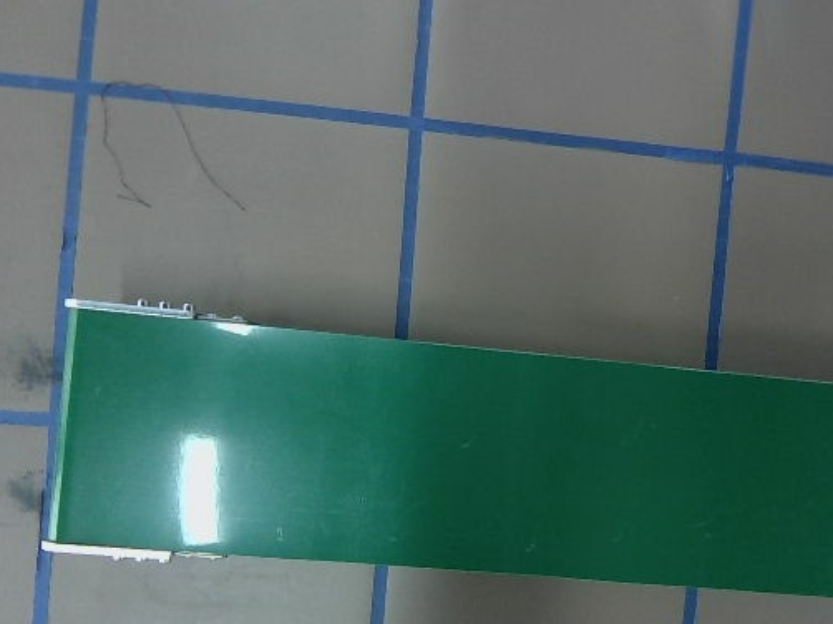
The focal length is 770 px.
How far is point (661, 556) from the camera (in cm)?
51.9
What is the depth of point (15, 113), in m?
0.549
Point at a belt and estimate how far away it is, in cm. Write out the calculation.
Location: (523, 483)
Edge pixels: (525, 572), (540, 355)
Size in the image = sqrt((540 - 525)^2 + (572 - 355)^2) = 218 px
Physical size: about 14.5 cm
Distance from the camera = focal length * physical size / size in the image = 770 * 14.5 / 218 = 51.2 cm
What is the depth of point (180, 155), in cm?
56.1
